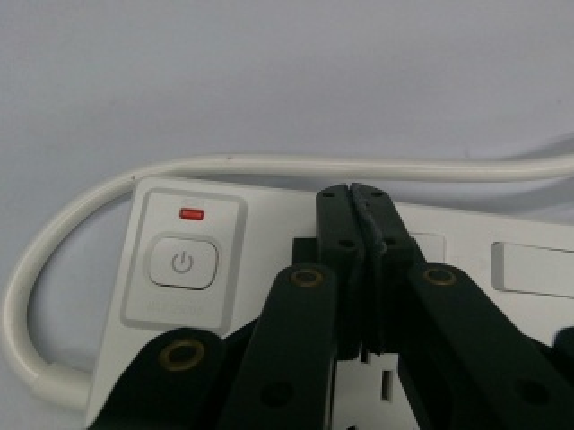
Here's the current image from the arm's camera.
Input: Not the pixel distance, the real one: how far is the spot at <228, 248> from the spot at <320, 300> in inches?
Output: 2.0 in.
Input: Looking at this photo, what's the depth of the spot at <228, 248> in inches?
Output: 4.3 in.
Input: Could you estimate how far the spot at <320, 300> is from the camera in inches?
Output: 2.6 in.
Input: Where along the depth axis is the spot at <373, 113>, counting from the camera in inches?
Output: 5.8 in.
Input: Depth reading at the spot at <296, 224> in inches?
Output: 4.4 in.
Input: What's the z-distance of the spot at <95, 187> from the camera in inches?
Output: 5.4 in.
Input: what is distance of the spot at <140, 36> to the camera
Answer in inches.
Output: 6.1 in.
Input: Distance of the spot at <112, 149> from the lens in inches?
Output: 5.7 in.
